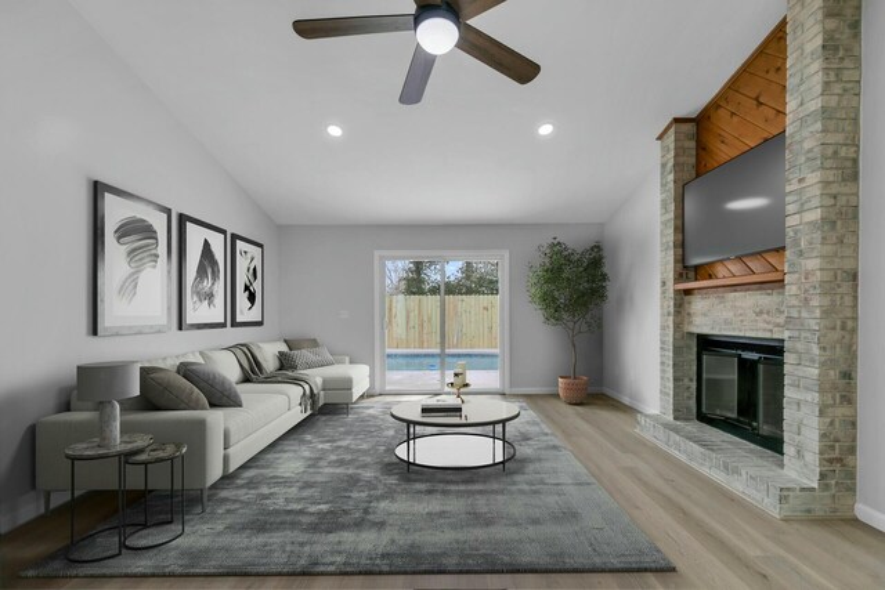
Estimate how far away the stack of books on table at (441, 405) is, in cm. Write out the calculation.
Opposite edges: (420, 405), (463, 405)
Actual span ≈ 32.3 cm
Span in pixels = 463 − 420 = 43 px
Focal length ≈ 500 px
Depth = focal length × actual span ÷ span in pixels = 500 × 32.3 ÷ 43 = 375.6 cm
